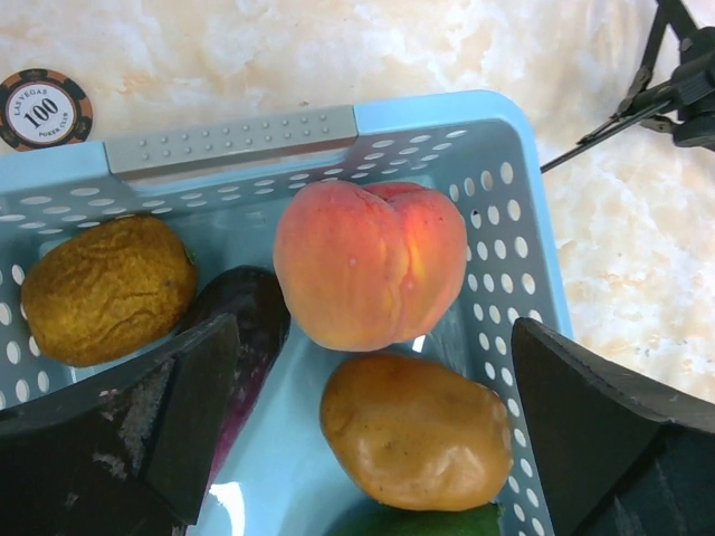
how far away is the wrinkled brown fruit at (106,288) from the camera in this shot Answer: 18.4 centimeters, roughly.
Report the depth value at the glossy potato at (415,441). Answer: Approximately 19.1 centimeters.
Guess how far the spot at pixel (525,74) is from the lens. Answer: It's roughly 26.7 centimeters from the lens.
